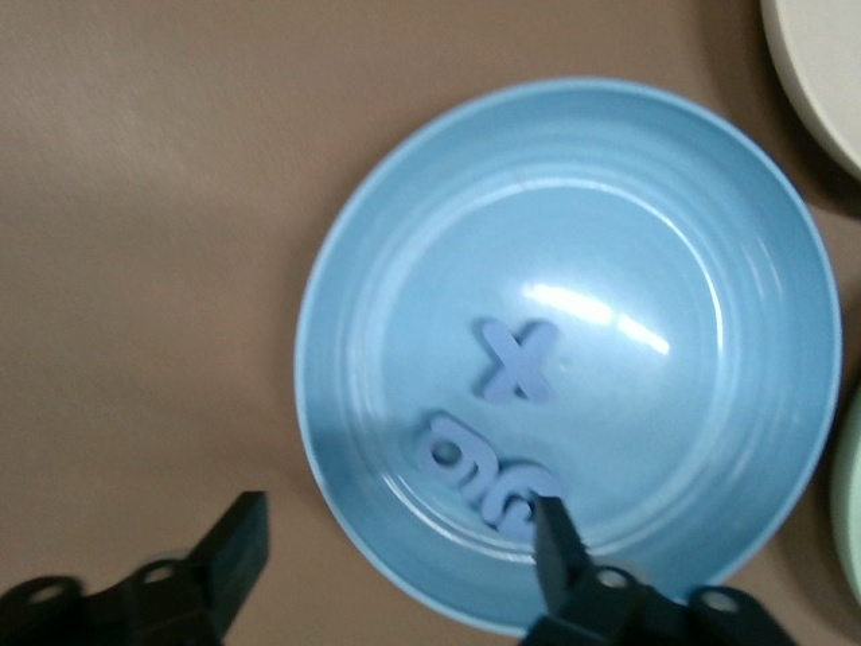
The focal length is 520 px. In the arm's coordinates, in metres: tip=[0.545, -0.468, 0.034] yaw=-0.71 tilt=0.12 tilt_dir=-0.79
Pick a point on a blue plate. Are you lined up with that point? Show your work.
Blue plate: pixel (754, 269)
Where the gripper would land: (397, 492)
Error right in the image ≈ 0.137 m
Error up in the image ≈ 0.078 m
Image right, in the arm's axes = (cos(yaw), sin(yaw)) = (cos(-0.71), sin(-0.71)) = (0.758, -0.652)
Image up, in the arm's axes = (-sin(yaw), cos(yaw)) = (0.652, 0.758)
Move = error right × image right + error up × image up = 0.137 × (0.758, -0.652) + 0.078 × (0.652, 0.758) = (0.155, -0.030) m
Target = tip + move = (0.545, -0.468) + (0.155, -0.030) = (0.700, -0.498) m
Distance to move = √(0.155² + (-0.030)²) = 0.158 m
Lined up (within 0.02 m)? 0.158 ≥ 0.02, so no
